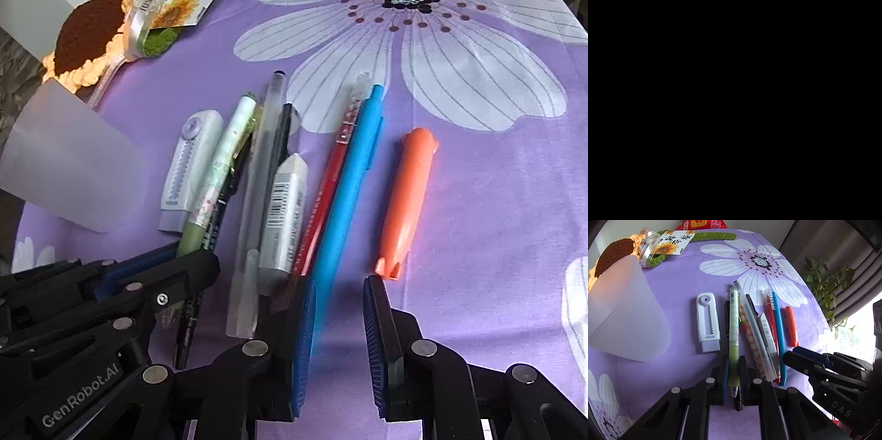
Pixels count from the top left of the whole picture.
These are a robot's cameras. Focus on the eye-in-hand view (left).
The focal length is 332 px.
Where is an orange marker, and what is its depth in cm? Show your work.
Position in the image: (407, 199)
Opposite edges: (388, 200), (422, 208)
Span in the image = √((422 - 388)² + (208 - 200)²) = 35 px
Physical span ≈ 1.5 cm
Depth = focal length × physical span / span in the image = 332 × 1.5 / 35 = 14.2 cm
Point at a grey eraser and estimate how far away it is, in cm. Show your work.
Position in the image: (284, 214)
Opposite edges: (270, 295), (296, 153)
Span in the image = √((296 - 270)² + (295 - 153)²) = 144 px
Physical span ≈ 6.5 cm
Depth = focal length × physical span / span in the image = 332 × 6.5 / 144 = 15.0 cm
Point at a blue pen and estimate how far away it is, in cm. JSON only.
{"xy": [348, 177], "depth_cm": 14.3}
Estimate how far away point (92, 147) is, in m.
0.157
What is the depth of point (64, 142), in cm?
13.5
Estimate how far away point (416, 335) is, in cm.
8.7
